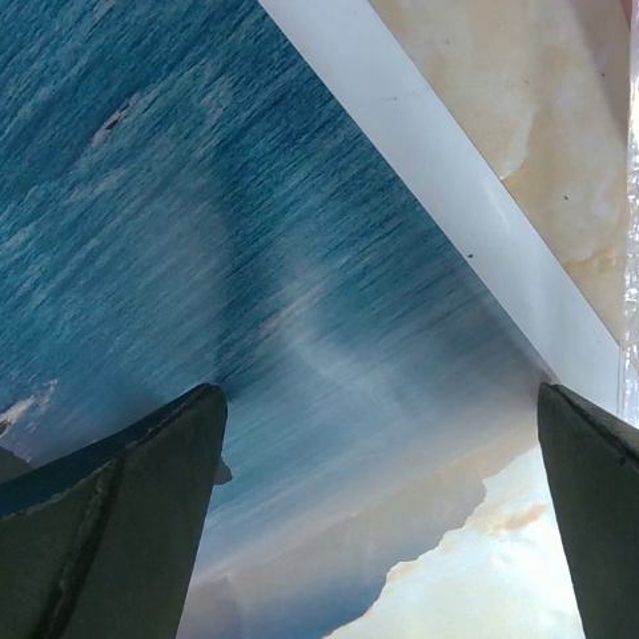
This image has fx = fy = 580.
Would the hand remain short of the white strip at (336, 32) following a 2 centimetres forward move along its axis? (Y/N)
Y.

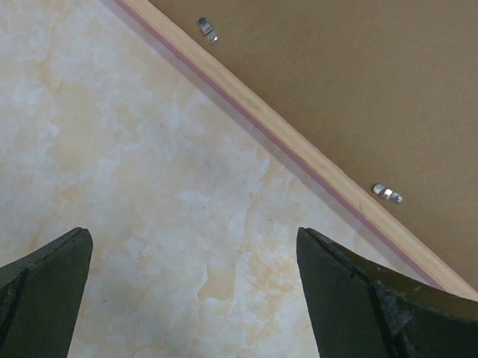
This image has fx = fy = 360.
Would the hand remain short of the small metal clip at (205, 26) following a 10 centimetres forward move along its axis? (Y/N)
Y.

